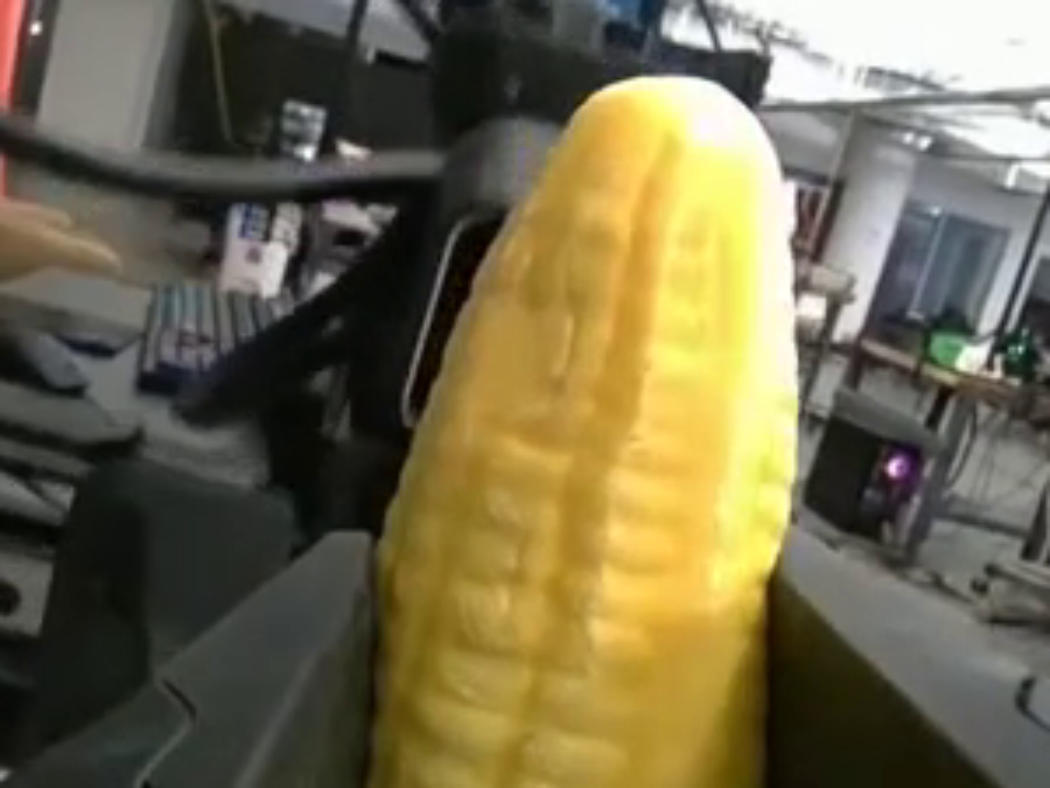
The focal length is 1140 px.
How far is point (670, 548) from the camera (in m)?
0.090
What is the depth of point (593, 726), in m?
0.088
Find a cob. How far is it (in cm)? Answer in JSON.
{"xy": [579, 562], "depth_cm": 8.9}
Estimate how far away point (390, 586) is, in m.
0.097
